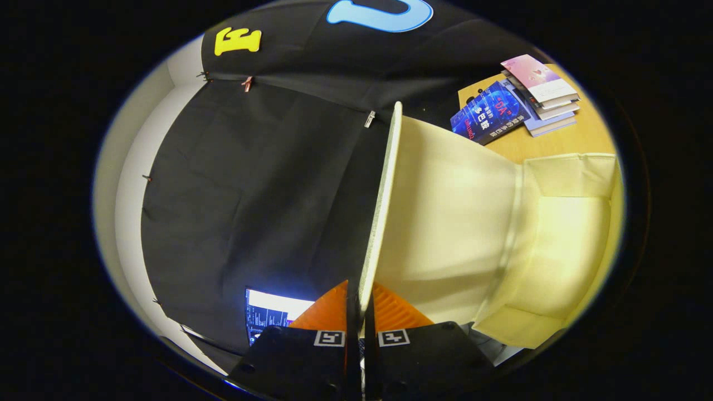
If I drew a straight line from the lid at pixel (445, 222) to the point at (260, 208), how long would it be? 690mm
How far would I have to move to get from the point at (376, 134) to the point at (354, 104) in a straight line? 199mm
Which one is deeper in the image, the lid at pixel (445, 222) or the point at (277, 287)? the point at (277, 287)
What is the direct line distance between the point at (483, 268) and the point at (270, 168)? 753mm
Let me know the depth of the point at (260, 208). 652mm
